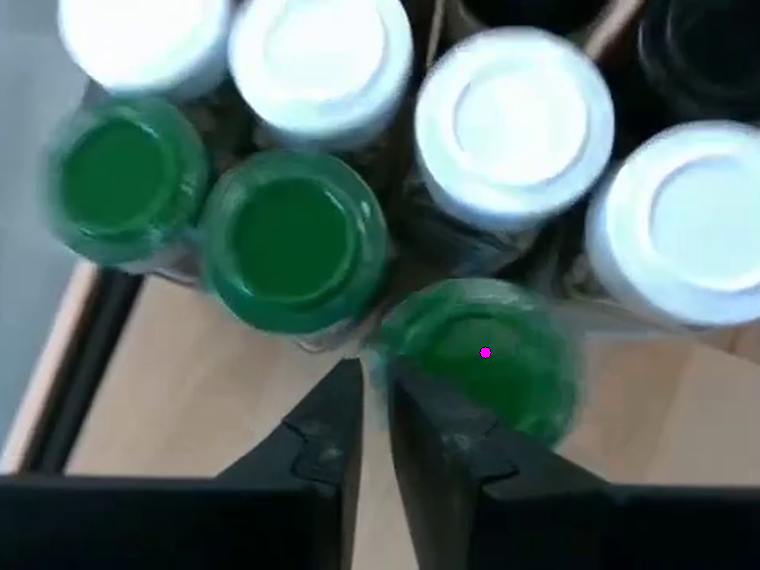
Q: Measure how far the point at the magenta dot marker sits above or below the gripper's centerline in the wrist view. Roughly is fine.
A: Up: 5 mm
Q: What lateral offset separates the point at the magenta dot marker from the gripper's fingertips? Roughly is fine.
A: Right: 25 mm
